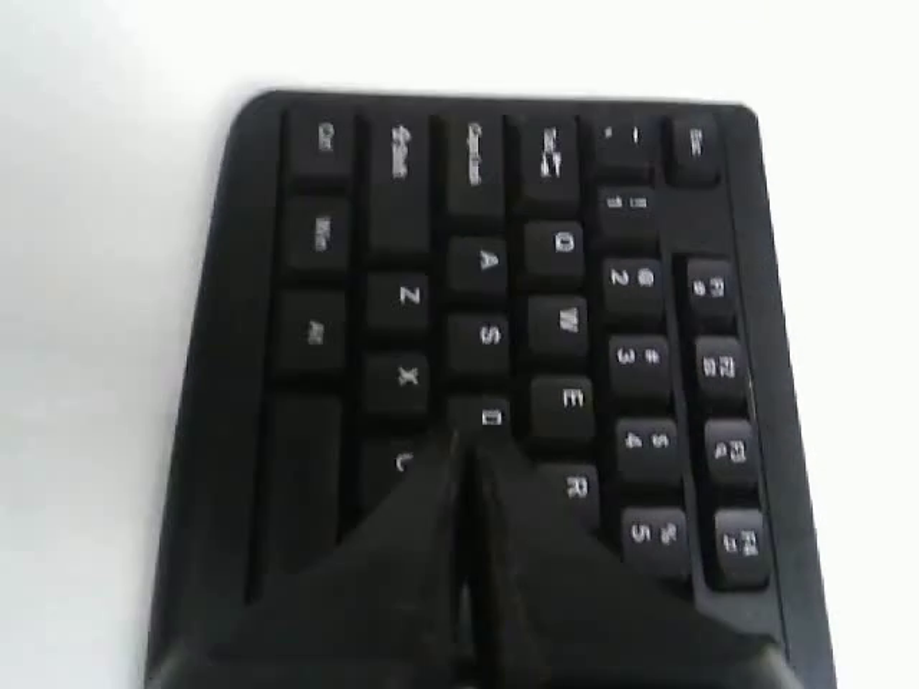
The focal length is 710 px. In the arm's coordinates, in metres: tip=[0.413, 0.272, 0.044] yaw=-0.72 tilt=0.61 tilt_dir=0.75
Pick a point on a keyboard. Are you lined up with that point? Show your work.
Keyboard: at (547, 273)
Where the gripper would land if lowered straight down: (442, 509)
Error right in the picture ≈ 0.023 m
Error up in the picture ≈ 0.055 m
Picture right, in the arm's axes = (cos(yaw), sin(yaw)) = (cos(-0.72), sin(-0.72)) = (0.752, -0.659)
Picture up, in the arm's axes = (-sin(yaw), cos(yaw)) = (0.659, 0.752)
Move = error right * picture right + error up * picture up = 0.023 * (0.752, -0.659) + 0.055 * (0.659, 0.752) = (0.054, 0.026) m
New position = tip + move = (0.413, 0.272) + (0.054, 0.026) = (0.467, 0.298) m
Length of the move = sqrt(0.054^2 + 0.026^2) = 0.060 m
Lined up (within 0.02 m)? 0.060 >= 0.02, so no
